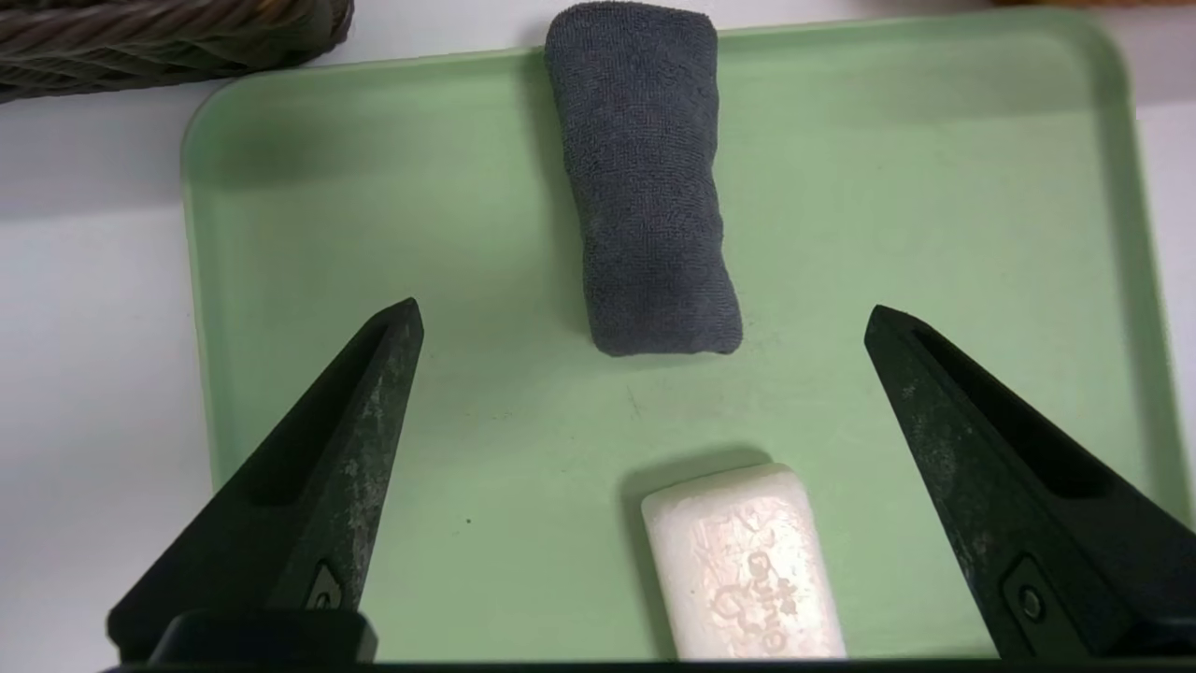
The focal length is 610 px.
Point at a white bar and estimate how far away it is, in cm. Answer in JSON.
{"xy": [733, 536], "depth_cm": 21.4}
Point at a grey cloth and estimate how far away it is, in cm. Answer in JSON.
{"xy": [629, 50], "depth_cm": 20.6}
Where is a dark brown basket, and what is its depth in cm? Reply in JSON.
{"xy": [80, 45], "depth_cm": 14.9}
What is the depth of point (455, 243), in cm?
24.0
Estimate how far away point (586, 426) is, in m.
0.240
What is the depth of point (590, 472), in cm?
23.9
